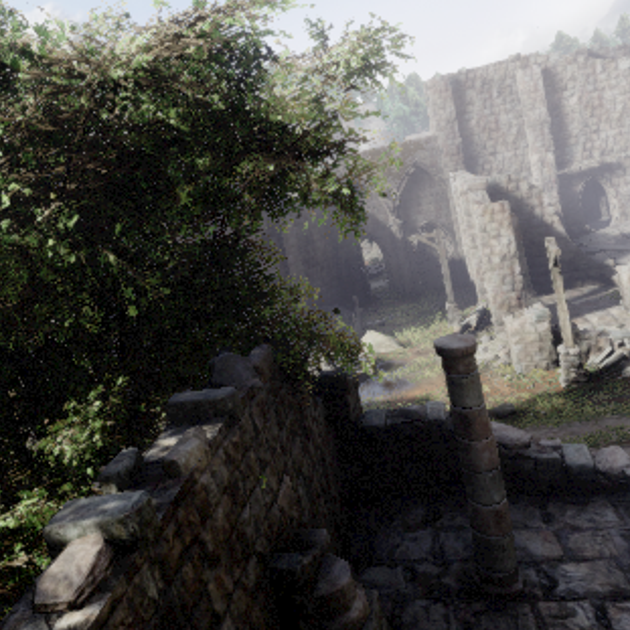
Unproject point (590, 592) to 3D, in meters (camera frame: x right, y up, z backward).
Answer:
(3.89, -3.96, -10.87)

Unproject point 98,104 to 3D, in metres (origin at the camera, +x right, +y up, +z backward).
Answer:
(-2.04, 1.98, -5.66)

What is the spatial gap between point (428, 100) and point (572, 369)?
1110 inches

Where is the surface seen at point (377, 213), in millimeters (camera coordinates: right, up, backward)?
(3822, 6824, -43094)

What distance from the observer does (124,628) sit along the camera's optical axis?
4666 millimetres

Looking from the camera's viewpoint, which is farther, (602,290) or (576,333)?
(602,290)

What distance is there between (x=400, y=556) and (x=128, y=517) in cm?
816

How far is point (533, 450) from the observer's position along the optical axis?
13.4 meters

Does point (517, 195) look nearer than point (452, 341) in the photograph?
No

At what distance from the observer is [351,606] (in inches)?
328

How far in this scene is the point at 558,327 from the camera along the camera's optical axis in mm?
24609

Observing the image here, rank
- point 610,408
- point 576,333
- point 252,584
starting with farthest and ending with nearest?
point 576,333, point 610,408, point 252,584

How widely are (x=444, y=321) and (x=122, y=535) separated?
29026 millimetres

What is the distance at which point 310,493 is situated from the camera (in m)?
10.0

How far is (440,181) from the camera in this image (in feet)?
139

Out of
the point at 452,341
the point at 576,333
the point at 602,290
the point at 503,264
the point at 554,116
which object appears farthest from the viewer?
the point at 554,116

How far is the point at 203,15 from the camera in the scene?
567cm

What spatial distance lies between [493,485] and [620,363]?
1485 cm

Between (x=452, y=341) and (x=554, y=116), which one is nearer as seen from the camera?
(x=452, y=341)

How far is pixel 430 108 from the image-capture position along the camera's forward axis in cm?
4549

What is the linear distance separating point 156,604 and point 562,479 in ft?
32.3

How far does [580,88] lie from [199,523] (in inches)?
1613

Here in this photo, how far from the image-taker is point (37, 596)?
445 cm
